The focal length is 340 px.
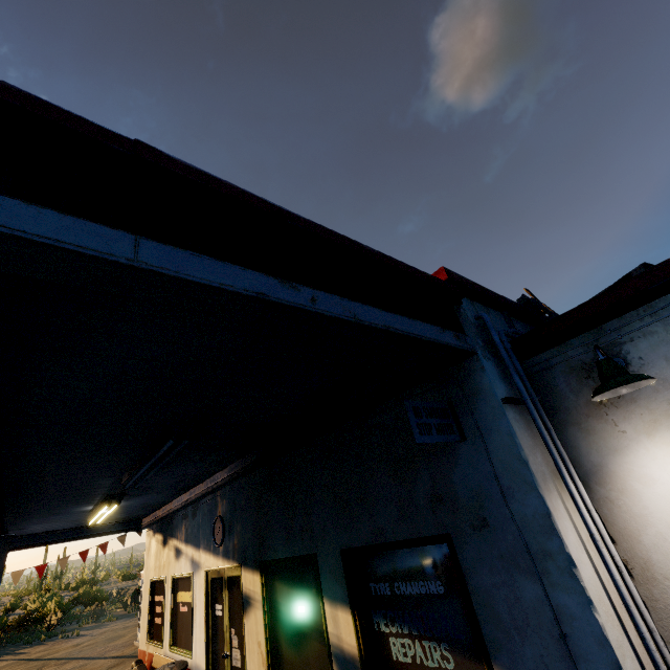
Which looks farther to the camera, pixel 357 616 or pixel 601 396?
pixel 357 616

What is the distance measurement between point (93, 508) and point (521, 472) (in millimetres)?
9492

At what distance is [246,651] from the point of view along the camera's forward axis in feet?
18.6

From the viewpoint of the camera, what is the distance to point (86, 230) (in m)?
1.46

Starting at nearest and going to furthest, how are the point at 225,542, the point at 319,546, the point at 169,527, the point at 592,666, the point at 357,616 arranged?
the point at 592,666 < the point at 357,616 < the point at 319,546 < the point at 225,542 < the point at 169,527

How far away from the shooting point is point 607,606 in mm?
2469

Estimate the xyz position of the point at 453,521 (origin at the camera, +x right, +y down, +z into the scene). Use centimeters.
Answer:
(115, 181, 325)

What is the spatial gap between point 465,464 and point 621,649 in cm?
149

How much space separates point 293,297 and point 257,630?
6255mm

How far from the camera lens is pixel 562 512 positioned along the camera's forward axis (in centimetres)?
277

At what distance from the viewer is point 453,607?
3.17 metres

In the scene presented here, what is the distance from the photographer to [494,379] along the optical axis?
129 inches

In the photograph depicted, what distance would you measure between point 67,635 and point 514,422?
29.6 m

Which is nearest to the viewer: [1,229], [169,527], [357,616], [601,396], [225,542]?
[1,229]

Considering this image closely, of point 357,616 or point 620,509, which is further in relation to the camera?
point 357,616

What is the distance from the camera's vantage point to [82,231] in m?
1.45

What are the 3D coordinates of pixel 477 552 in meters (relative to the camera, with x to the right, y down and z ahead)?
(1.29, 1.96, 3.03)

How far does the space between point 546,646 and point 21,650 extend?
29.5m

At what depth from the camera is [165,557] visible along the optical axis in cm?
971

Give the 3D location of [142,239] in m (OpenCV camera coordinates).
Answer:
(-0.93, -0.46, 1.61)

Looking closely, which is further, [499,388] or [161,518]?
[161,518]

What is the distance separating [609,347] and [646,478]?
1.18 meters

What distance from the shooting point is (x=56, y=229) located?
54.3 inches
